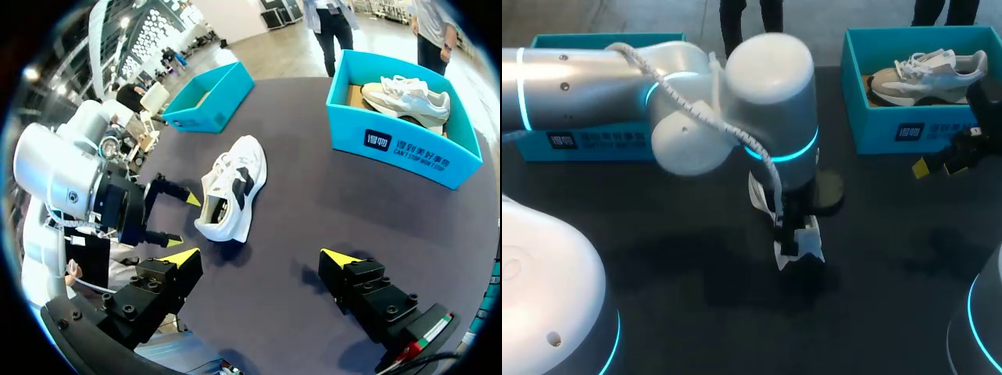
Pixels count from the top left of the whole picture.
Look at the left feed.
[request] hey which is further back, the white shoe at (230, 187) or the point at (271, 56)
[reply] The point at (271, 56)
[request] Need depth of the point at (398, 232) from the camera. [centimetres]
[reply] Approx. 24.1cm
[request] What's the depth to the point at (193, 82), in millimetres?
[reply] Approx. 716mm
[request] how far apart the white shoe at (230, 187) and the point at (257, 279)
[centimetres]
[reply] Approx. 21.2cm
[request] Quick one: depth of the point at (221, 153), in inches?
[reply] Approx. 20.9in
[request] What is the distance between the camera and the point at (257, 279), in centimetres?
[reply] Approx. 33.3cm
